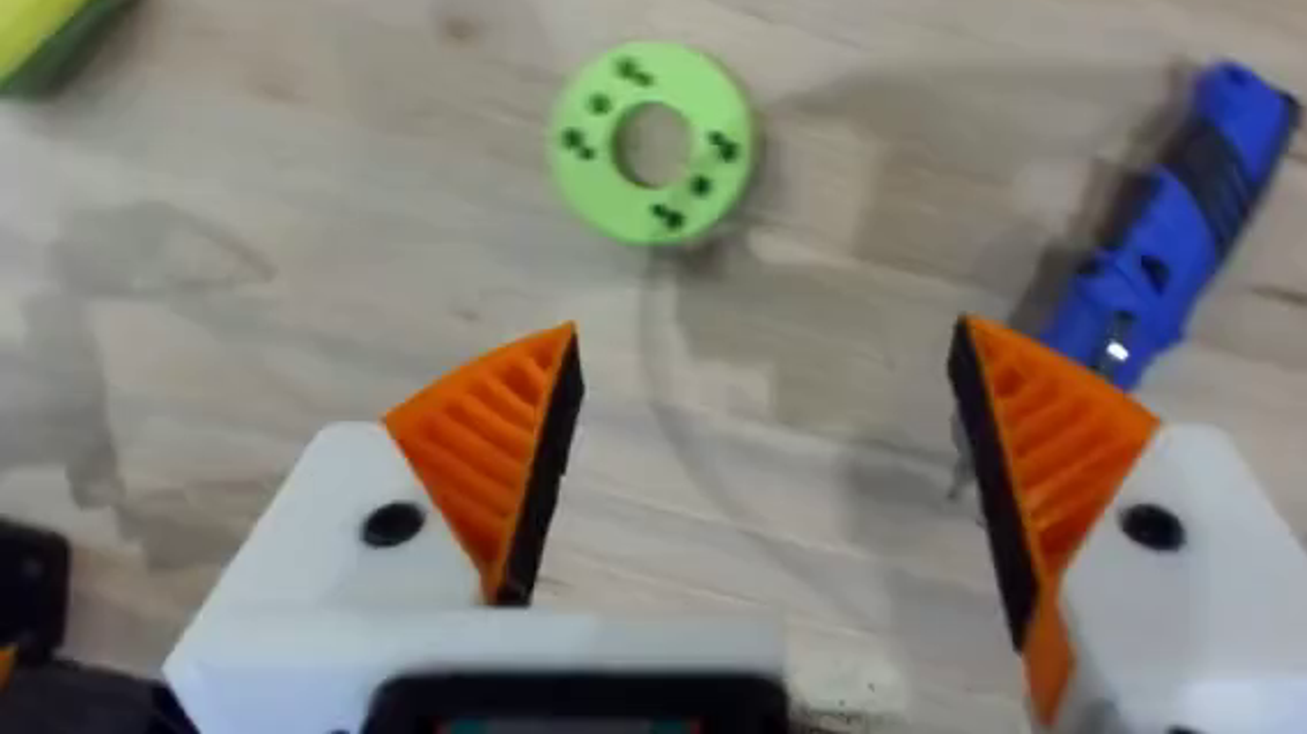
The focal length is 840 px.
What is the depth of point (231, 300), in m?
0.411
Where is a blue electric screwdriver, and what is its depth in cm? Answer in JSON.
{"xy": [1117, 323], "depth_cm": 35.1}
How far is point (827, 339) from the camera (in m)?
0.401
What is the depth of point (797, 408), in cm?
40.8
